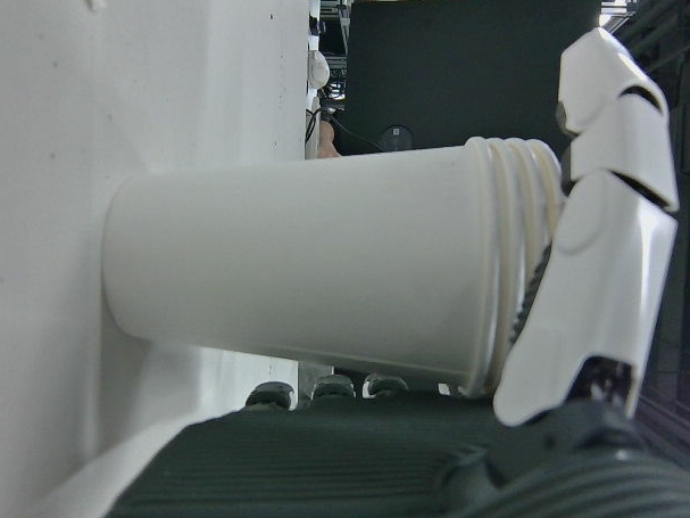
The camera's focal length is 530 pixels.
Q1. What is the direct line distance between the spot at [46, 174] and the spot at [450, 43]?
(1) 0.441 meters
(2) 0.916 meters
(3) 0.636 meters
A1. (3)

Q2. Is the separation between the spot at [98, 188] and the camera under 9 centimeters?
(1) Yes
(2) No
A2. (2)

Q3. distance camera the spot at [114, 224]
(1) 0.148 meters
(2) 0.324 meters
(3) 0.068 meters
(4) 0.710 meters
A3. (1)

